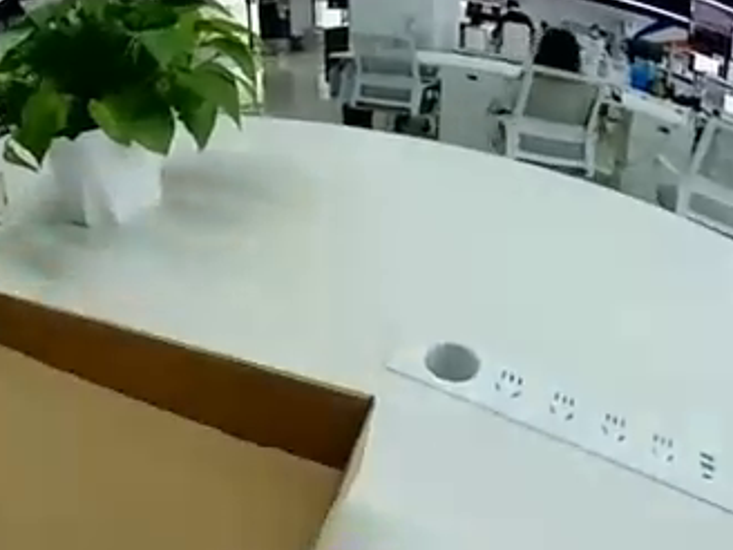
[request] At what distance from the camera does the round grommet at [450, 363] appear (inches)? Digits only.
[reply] 13.3
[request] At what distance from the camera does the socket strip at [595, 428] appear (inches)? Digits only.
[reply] 11.3
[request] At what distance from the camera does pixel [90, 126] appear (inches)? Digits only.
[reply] 16.7
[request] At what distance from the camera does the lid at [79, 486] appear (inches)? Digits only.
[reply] 6.2
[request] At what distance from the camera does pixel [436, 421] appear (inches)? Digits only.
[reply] 11.3
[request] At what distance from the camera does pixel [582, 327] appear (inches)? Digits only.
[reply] 15.3
